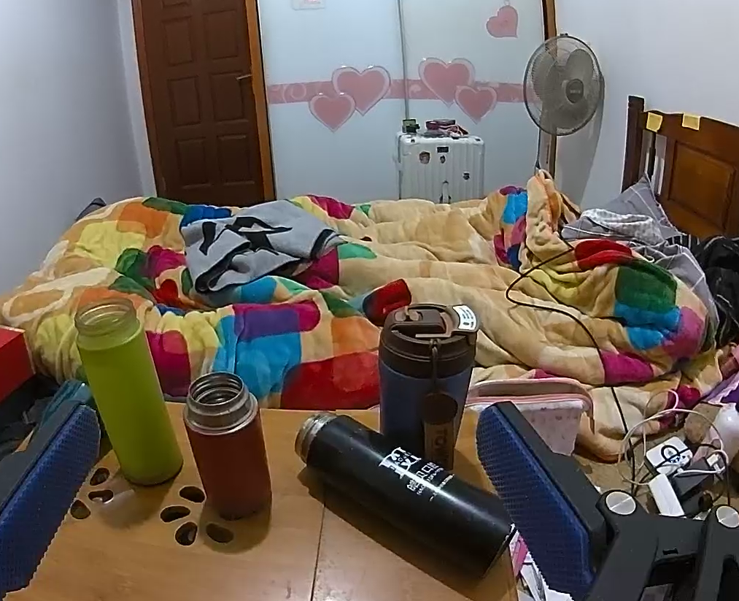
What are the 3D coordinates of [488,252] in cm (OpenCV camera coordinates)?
(29.5, -11.4, 108.2)

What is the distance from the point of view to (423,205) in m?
1.323

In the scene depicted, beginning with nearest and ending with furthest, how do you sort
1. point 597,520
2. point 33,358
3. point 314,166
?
point 597,520, point 33,358, point 314,166

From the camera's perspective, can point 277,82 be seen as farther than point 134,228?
Yes

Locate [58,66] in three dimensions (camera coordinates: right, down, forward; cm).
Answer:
(-152.7, -120.2, 166.1)

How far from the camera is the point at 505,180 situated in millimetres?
2275

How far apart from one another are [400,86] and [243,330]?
1.806 meters

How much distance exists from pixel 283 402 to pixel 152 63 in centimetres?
274.1

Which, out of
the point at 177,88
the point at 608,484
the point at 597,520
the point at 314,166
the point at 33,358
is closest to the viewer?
the point at 597,520

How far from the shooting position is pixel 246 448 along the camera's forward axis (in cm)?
32.7

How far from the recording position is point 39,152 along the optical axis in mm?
1604

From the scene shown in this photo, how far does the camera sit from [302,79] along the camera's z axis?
6.725ft

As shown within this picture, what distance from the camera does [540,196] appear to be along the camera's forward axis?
100.8cm

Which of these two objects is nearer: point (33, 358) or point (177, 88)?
point (33, 358)

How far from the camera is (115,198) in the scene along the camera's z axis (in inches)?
93.70

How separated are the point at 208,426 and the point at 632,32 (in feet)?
6.183

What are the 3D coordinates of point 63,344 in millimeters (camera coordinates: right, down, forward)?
(-513, 81, 635)

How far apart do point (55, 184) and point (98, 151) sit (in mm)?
492

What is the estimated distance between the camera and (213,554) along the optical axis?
318 mm

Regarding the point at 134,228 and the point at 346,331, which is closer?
the point at 346,331

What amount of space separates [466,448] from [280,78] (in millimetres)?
2102

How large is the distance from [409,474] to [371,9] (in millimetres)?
2191

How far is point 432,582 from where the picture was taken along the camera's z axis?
0.308 metres
